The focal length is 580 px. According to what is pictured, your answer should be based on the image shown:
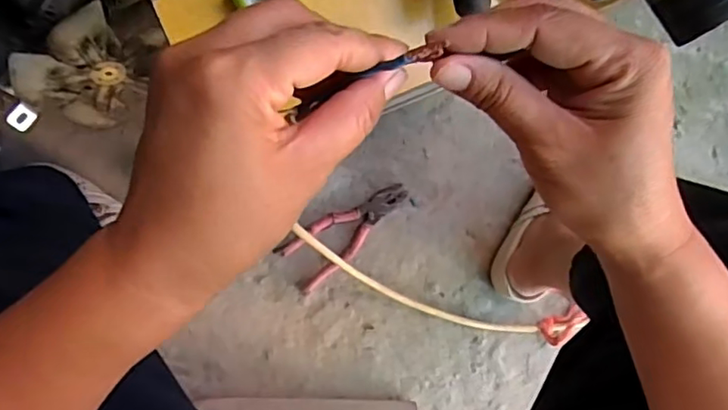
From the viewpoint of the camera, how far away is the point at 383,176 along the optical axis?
796 mm

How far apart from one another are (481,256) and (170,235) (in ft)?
2.144

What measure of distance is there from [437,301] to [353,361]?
14.2cm

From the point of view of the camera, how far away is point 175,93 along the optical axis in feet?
0.644

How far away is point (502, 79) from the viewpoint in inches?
9.25

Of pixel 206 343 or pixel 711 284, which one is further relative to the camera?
pixel 206 343

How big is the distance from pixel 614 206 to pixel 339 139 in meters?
0.114

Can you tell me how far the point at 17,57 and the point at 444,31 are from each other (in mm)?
553

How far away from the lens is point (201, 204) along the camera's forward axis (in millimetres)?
199

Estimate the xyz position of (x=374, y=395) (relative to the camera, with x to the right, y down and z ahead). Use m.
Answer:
(0.015, 0.258, 0.784)

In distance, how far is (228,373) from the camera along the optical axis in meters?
0.757

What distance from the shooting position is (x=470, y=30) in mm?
227

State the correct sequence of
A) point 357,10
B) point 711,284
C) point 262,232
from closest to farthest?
point 262,232 → point 711,284 → point 357,10

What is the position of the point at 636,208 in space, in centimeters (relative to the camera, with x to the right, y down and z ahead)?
(11.0, 0.1, 23.4)

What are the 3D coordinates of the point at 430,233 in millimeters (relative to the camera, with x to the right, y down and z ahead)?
(93, 39, 803)

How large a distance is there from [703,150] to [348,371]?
0.625 metres

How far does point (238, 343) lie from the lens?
0.761 metres

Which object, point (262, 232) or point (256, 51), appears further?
point (262, 232)

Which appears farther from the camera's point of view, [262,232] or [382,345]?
[382,345]

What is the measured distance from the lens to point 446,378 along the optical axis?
2.608ft

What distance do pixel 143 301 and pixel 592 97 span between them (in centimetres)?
18.8

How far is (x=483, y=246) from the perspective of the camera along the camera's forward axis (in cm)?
81.0

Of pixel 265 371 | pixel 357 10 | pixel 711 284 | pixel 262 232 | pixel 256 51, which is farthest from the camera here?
pixel 265 371
